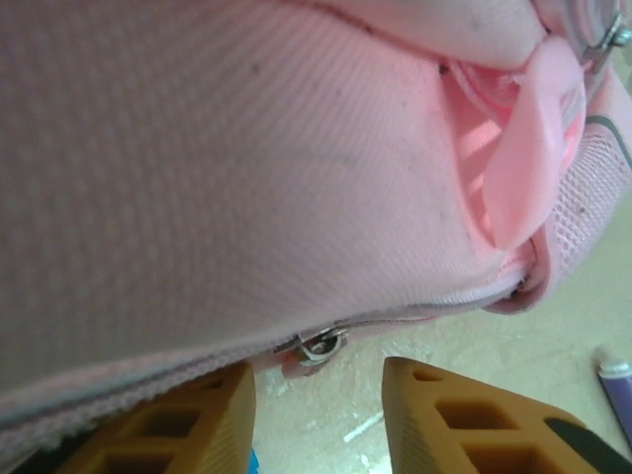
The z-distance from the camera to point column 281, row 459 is 5.7 in.
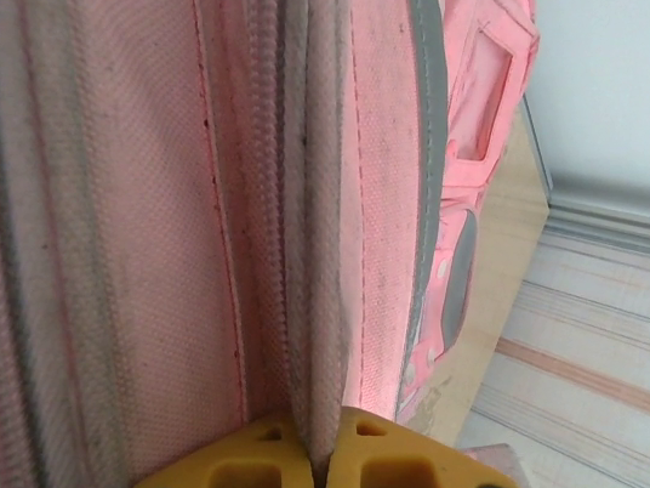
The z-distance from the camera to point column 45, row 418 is 2.2 in.
